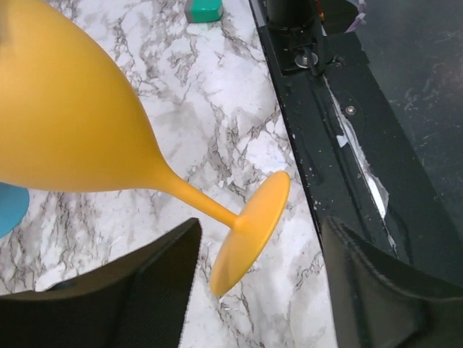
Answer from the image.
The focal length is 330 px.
Along the gripper's pointing direction, the yellow goblet lies ahead of the fingertips by 13 millimetres.
In the left-right direction, the yellow goblet is displaced from the claw by 77 millimetres to the left.
